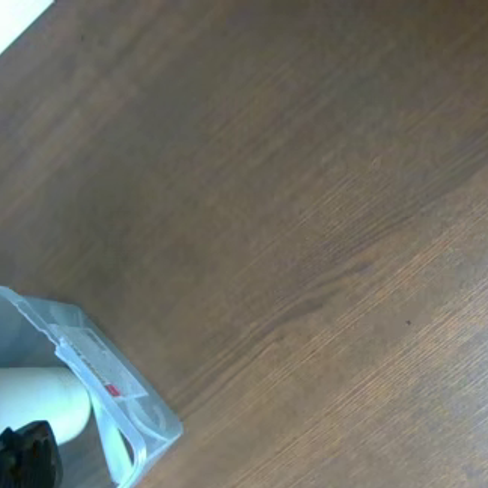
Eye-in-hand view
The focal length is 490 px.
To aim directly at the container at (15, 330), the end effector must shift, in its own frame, down.
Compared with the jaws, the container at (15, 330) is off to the left.
